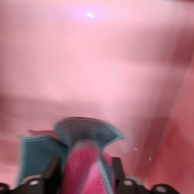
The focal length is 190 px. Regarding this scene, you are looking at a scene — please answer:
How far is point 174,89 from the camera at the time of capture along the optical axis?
0.203 metres

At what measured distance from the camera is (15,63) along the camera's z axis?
7.43 inches

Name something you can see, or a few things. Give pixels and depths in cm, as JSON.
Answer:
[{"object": "cloth", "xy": [84, 163], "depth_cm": 14.6}]

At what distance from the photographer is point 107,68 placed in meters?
0.192

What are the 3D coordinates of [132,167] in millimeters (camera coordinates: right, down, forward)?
(50, 100, 259)

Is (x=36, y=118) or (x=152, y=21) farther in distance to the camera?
(x=36, y=118)

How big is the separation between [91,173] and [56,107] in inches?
3.59

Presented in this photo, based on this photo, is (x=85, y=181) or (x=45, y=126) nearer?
(x=85, y=181)

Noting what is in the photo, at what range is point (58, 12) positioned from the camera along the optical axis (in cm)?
16.7

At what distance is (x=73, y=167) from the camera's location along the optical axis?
0.143 meters

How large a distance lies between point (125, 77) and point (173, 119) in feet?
0.256

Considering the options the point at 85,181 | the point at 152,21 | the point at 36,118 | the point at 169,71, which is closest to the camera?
the point at 85,181

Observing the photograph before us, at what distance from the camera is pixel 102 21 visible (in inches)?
6.74

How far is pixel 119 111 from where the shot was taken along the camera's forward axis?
8.49 inches

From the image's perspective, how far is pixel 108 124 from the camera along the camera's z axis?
0.736 ft

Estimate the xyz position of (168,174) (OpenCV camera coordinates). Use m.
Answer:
(0.084, 0.090, 0.214)

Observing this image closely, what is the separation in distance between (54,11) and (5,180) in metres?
0.244

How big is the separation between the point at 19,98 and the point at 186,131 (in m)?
0.182
